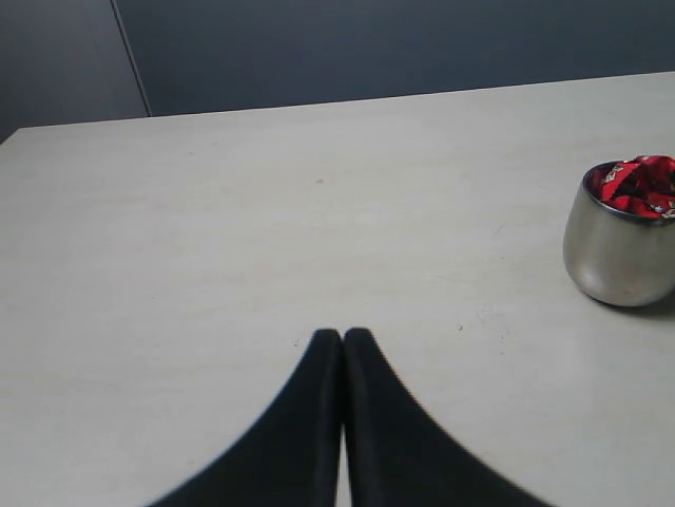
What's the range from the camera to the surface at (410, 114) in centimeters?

Roughly 65.6 cm.

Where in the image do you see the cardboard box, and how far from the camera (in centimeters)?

I can't spot any cardboard box.

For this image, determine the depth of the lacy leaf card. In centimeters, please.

I can't tell, because I don't see any lacy leaf card.

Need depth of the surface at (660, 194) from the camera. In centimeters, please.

Somewhere near 36.4 cm.

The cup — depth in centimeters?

The camera is 33.6 cm from the cup.

